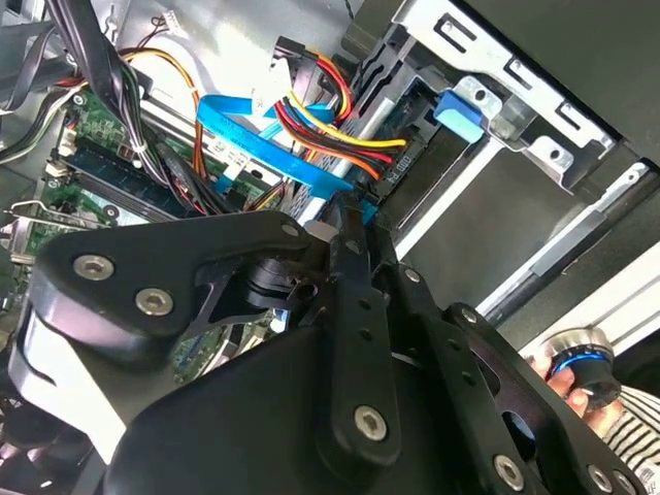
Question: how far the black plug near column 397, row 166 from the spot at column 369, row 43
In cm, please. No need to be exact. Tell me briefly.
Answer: ~5 cm

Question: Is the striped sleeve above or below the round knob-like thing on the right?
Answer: Below

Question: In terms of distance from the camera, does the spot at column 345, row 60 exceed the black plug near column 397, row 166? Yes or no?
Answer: yes

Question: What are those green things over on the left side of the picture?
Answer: Circuit boards

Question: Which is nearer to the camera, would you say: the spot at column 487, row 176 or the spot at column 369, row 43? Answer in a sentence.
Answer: That would be the spot at column 369, row 43.

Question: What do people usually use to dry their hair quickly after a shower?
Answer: A hair dryer

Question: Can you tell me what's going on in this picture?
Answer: A black robotic gripper is reaching into an open computer case full of cables and circuit boards, while a person's hand holds a round device off to the right.

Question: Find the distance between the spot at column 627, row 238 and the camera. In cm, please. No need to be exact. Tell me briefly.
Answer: 14 cm from the camera.

